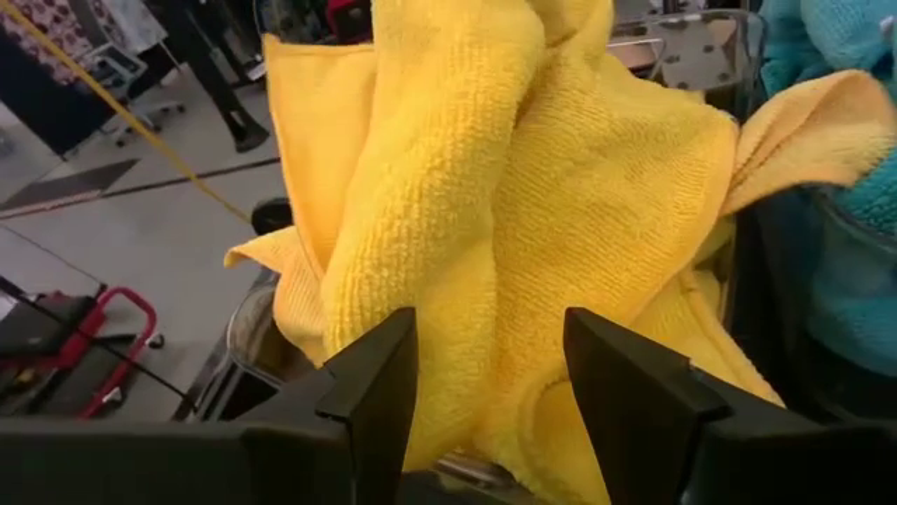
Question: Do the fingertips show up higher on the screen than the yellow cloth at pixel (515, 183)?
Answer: no

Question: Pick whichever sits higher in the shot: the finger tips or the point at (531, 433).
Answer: the finger tips

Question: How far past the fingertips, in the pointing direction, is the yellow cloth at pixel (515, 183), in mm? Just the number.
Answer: 46

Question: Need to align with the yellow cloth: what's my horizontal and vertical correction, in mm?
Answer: right: 10, up: 28

